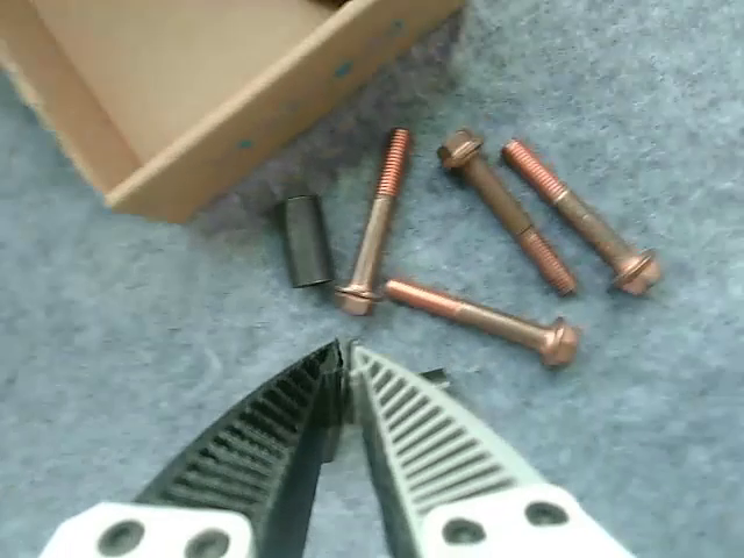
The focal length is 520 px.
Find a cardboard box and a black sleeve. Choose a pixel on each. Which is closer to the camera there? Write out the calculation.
Cardboard box: at (234, 117), depth ≈ 17.1 cm
Black sleeve: at (303, 238), depth ≈ 20.2 cm
Comparison: 17.1 < 20.2
Answer: cardboard box
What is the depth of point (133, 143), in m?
0.224
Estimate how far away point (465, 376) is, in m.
0.208
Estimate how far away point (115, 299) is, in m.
0.225
